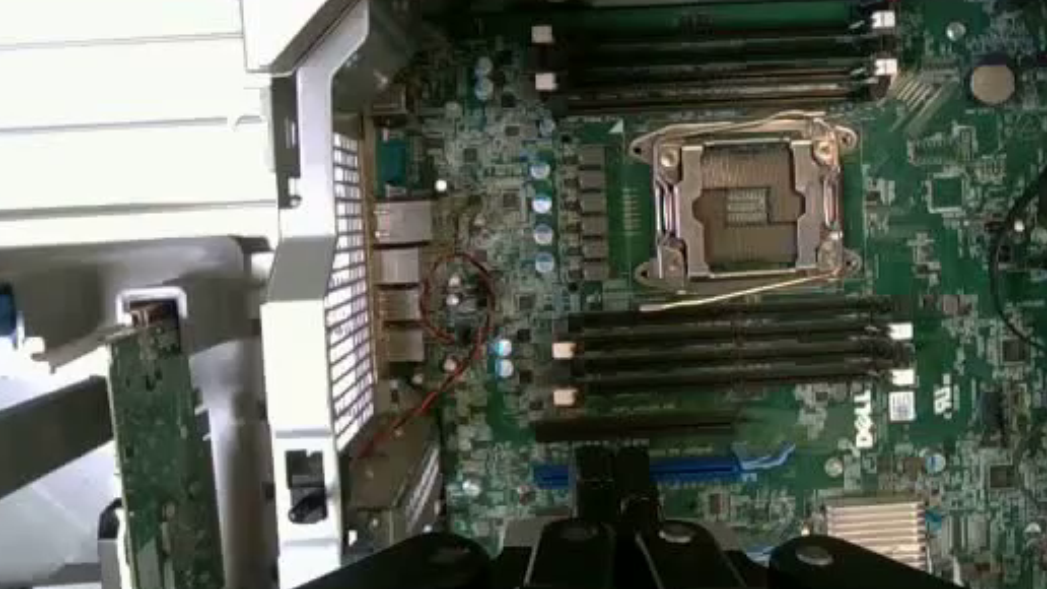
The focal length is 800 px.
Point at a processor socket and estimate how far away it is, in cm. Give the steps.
Pixel: (747, 193)
Opposite edges: (656, 209), (840, 193)
Size in pixels = √((840 - 656)² + (209 - 193)²) = 185 px
Physical size ≈ 8.2 cm
Distance from the camera = focal length · physical size / size in pixels = 800 · 8.2 / 185 = 35.5 cm
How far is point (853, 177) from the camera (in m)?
0.358
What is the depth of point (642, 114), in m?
0.357
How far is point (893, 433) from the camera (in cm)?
36.2
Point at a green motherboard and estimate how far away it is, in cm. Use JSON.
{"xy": [540, 189], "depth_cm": 35.7}
